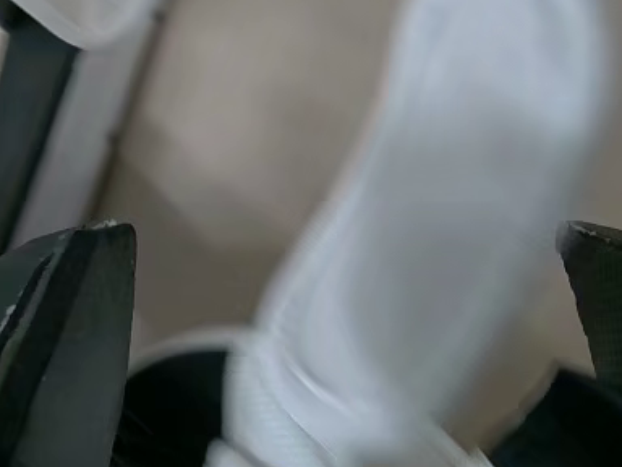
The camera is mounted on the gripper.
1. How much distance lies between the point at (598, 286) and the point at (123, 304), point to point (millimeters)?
roughly 68 mm
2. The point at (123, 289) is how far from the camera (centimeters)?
roughly 9.2 cm
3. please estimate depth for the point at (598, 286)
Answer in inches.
roughly 3.6 in
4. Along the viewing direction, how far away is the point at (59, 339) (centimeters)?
roughly 6.5 cm
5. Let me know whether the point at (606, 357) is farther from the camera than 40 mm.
yes
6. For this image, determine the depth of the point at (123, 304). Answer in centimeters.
roughly 9.2 cm
